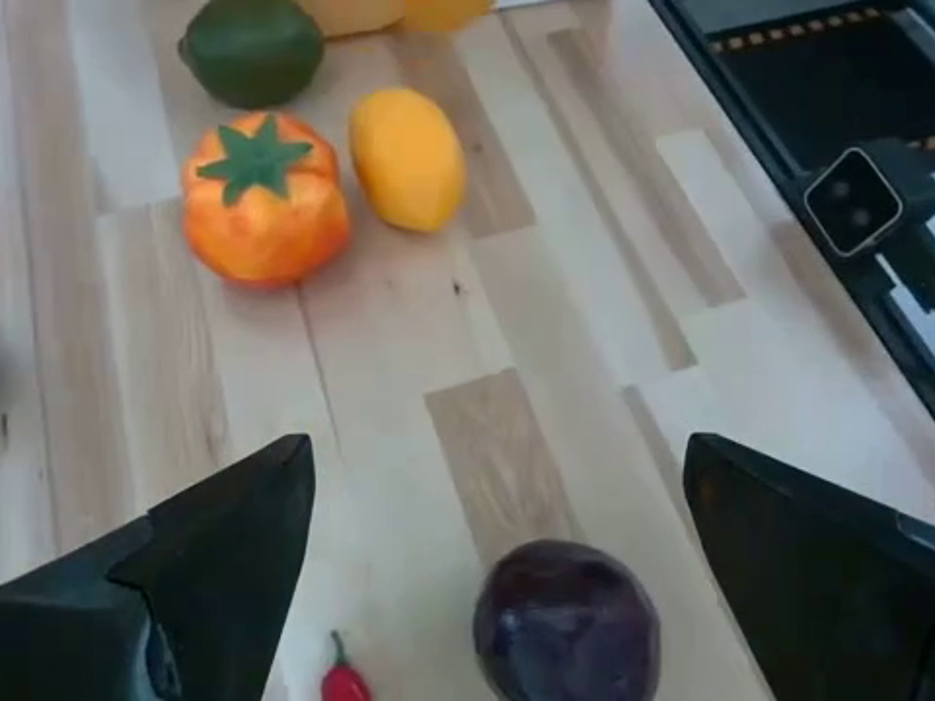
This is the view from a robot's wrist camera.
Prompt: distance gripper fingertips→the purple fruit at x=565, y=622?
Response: My estimate: 119 mm.

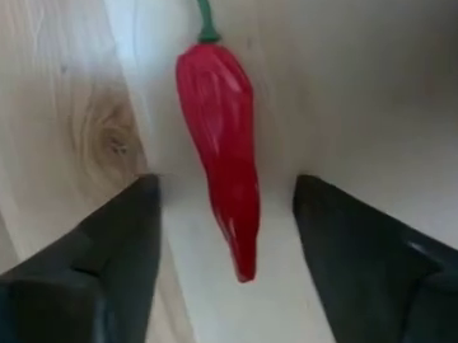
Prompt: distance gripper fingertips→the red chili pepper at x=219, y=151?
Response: My estimate: 21 mm.

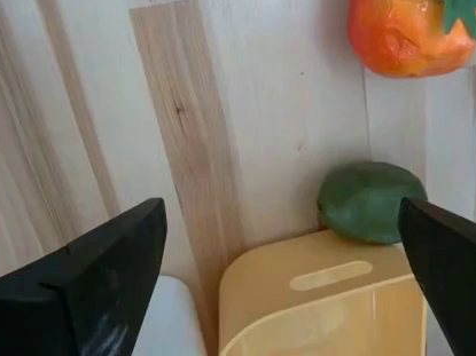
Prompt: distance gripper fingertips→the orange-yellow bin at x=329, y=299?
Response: My estimate: 101 mm.

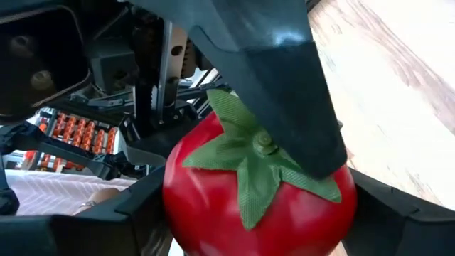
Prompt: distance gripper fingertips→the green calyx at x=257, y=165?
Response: My estimate: 45 mm.

